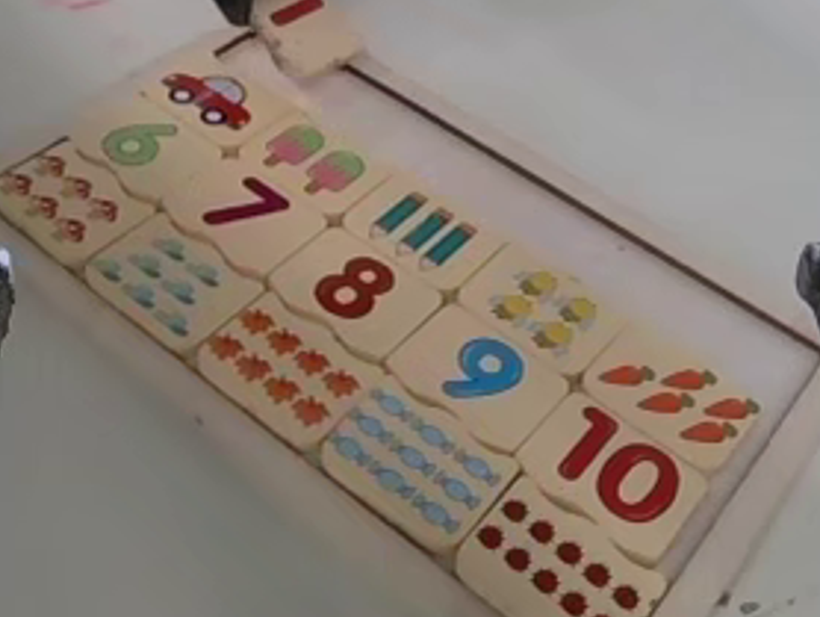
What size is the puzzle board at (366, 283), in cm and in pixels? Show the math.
Physical size ≈ 19.8 cm
Edge pixels: (107, 92), (741, 560)
Size in the image = sqrt((741 - 107)^2 + (560 - 92)^2) = 788 px
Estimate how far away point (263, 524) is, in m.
0.232
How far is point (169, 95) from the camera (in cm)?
32.1
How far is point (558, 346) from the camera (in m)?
0.267
